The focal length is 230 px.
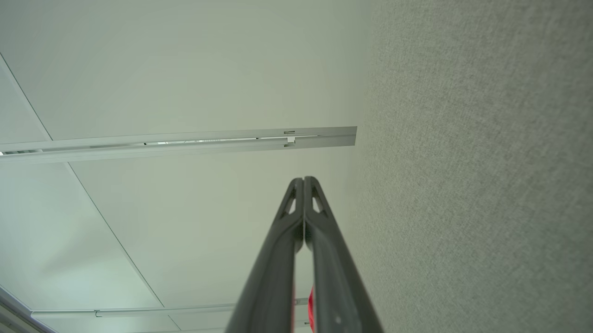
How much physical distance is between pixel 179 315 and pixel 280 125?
1.194 m

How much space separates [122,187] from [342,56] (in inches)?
33.22

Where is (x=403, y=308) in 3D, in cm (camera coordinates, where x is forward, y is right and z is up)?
(25.1, 12.0, -15.8)

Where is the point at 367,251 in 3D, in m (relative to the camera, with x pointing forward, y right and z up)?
(0.359, 0.113, -0.133)

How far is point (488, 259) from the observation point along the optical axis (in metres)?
0.143

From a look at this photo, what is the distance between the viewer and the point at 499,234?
0.443 feet

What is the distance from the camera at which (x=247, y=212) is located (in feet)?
2.969

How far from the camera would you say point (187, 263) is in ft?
3.357

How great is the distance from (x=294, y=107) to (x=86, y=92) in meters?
0.629

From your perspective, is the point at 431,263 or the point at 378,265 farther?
the point at 378,265

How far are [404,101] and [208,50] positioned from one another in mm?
568

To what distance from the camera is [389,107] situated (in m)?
0.271

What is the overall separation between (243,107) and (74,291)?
1.272 meters

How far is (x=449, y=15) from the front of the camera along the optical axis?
0.168 m

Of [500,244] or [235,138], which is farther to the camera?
[235,138]

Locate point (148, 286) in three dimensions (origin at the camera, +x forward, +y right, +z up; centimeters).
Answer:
(107.9, -70.5, -57.6)

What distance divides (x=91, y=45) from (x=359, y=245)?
2.777ft

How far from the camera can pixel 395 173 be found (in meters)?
0.259

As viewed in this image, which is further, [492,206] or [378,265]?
[378,265]

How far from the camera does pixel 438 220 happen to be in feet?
0.620

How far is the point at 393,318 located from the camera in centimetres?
27.6

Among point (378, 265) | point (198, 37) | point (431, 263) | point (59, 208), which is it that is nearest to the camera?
point (431, 263)

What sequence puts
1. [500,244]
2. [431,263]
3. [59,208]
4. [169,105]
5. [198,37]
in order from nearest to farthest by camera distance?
[500,244], [431,263], [198,37], [169,105], [59,208]
